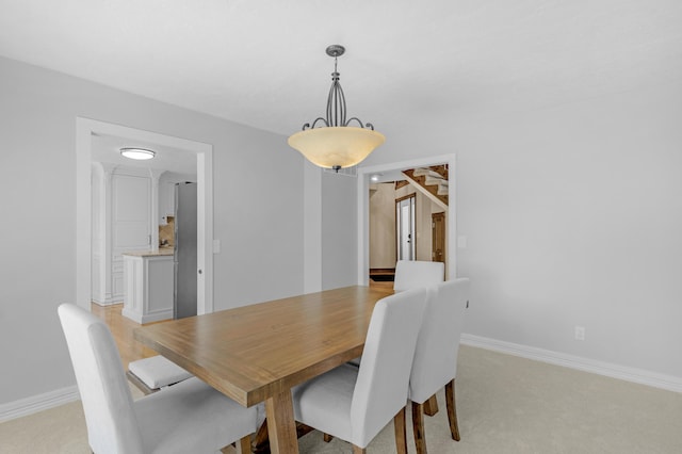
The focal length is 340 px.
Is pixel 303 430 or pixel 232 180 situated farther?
pixel 232 180

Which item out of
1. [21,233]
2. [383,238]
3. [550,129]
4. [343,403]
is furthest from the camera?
[383,238]

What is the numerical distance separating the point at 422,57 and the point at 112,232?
540 cm

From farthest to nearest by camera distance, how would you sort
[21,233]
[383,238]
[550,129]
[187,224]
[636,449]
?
[383,238], [187,224], [550,129], [21,233], [636,449]

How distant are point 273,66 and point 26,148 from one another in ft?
5.70

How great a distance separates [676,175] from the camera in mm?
2551

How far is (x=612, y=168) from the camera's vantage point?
279 cm

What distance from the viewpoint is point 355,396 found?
133 cm

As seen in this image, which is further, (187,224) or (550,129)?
(187,224)

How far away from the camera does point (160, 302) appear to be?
4.46m

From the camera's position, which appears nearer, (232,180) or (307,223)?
(232,180)

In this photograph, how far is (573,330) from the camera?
295 centimetres

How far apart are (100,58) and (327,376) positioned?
95.5 inches

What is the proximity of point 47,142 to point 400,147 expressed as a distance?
3.18 meters

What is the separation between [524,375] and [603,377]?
63 centimetres

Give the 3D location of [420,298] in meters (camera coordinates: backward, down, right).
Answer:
(-1.46, 0.31, 0.34)

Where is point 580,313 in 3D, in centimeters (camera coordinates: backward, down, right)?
(-293, 74, 204)

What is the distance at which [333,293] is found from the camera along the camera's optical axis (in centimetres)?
263

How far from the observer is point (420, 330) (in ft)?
5.47

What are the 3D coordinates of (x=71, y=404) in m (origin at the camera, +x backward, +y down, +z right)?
(-2.36, 1.22, -1.85)

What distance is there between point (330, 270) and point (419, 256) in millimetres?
4229

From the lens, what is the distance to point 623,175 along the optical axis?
2748 mm

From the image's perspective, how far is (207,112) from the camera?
3260 mm
